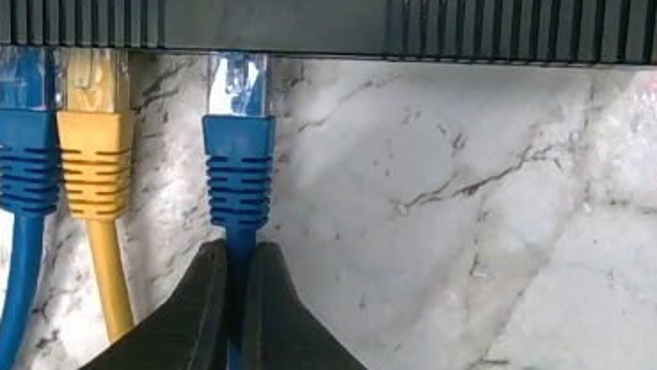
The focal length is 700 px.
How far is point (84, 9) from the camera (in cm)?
12.3
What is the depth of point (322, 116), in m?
0.15
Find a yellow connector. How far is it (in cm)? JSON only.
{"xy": [94, 118], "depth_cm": 13.9}
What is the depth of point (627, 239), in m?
0.14
